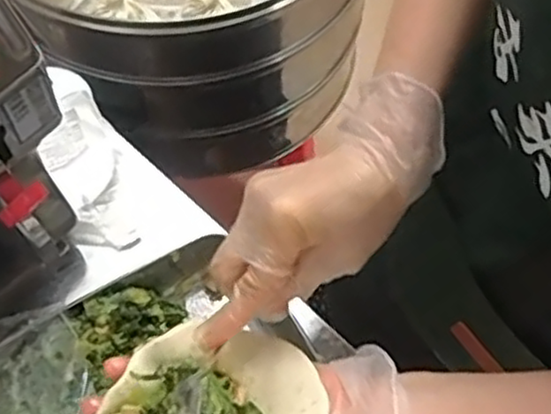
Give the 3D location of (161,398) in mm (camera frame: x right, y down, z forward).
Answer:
(-61, 102, 383)

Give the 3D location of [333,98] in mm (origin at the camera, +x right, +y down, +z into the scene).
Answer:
(83, -156, 1011)

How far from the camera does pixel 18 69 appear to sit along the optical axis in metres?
0.393

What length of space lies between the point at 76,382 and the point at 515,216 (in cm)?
32.4

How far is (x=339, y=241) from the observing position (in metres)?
0.381

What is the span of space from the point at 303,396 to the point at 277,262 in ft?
0.234

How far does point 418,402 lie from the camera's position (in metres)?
0.368

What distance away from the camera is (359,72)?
1120 mm

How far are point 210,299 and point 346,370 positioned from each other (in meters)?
0.224

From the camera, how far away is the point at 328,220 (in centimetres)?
37.6

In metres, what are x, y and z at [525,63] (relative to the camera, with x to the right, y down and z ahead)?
(0.113, -0.065, 0.319)

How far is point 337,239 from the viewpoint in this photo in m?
0.380

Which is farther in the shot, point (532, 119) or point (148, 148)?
point (148, 148)

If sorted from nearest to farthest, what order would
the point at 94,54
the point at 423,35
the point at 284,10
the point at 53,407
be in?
the point at 423,35 < the point at 53,407 < the point at 284,10 < the point at 94,54

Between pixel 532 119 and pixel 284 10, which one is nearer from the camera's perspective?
pixel 532 119

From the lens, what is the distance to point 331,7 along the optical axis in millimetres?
818

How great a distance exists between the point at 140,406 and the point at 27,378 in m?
0.174

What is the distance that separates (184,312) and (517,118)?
0.334 m

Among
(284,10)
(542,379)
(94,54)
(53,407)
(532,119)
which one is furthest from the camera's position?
(94,54)

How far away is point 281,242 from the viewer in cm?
37.5

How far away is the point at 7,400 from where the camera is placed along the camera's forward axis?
0.503 meters

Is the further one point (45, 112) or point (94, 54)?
point (94, 54)

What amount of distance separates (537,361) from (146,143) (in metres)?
0.614
